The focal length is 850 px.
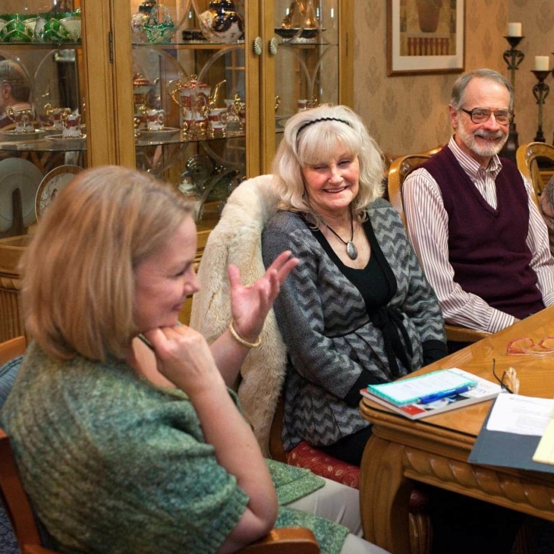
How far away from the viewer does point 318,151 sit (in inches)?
85.3

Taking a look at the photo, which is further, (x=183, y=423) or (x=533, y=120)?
(x=533, y=120)

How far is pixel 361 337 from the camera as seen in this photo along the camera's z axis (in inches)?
82.1

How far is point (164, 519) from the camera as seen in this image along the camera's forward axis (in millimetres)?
1114

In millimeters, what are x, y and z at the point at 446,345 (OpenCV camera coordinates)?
(451, 184, 2262)

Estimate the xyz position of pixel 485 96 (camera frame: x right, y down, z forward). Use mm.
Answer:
(666, -576, 2705)

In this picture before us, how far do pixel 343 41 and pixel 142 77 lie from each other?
3.78 ft

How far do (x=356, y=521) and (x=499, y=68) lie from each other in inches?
166

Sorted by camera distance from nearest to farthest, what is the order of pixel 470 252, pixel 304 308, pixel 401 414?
pixel 401 414 < pixel 304 308 < pixel 470 252

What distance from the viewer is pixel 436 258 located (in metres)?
2.50

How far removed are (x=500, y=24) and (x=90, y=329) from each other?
15.5 feet

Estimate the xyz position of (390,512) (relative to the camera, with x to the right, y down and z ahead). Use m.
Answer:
(0.21, 0.44, 1.57)

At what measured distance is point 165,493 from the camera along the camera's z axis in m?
1.11

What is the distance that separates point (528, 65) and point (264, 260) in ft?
12.2

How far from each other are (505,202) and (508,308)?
0.35m

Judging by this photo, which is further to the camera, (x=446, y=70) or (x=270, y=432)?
(x=446, y=70)

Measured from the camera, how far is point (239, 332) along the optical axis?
1568 mm

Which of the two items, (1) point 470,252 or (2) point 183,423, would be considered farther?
(1) point 470,252

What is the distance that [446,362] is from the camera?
1.80 m

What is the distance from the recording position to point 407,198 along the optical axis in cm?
256

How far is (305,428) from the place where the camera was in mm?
2045

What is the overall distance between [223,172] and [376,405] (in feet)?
6.09

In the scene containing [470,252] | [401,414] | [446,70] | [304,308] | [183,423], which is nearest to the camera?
[183,423]
